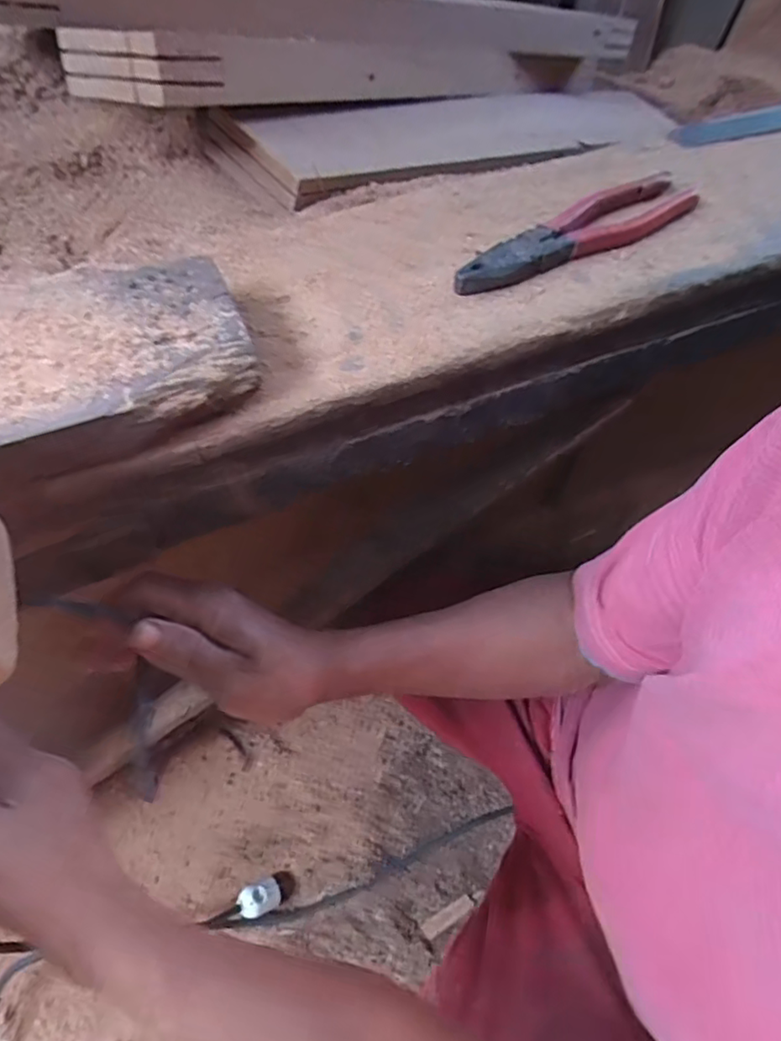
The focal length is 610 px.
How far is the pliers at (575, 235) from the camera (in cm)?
40.7
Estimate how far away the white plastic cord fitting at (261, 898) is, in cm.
74.6
